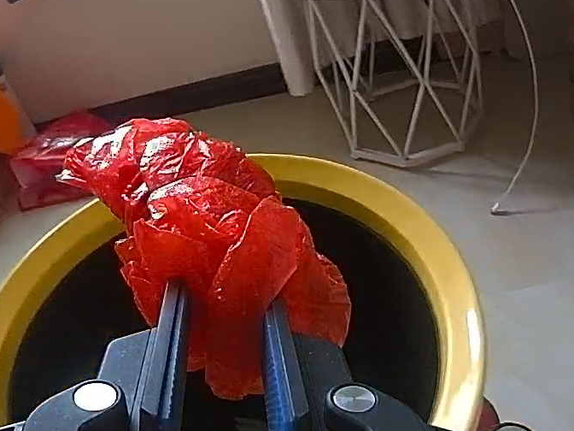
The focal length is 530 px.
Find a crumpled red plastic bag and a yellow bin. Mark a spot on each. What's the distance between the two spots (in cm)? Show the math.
Crumpled red plastic bag: at (219, 239), depth ≈ 11.9 cm
Yellow bin: at (459, 342), depth ≈ 20.5 cm
Offset across the image ≈ 12.0 cm
Depth offset = 20.5 − 11.9 = 8.6 cm
Straight-line distance = √(offset across the image² + depth offset²) = √(12.0² + 8.6²) = 14.8 cm
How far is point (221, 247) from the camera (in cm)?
11.8
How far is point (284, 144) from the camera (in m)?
1.317
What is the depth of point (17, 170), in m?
1.522
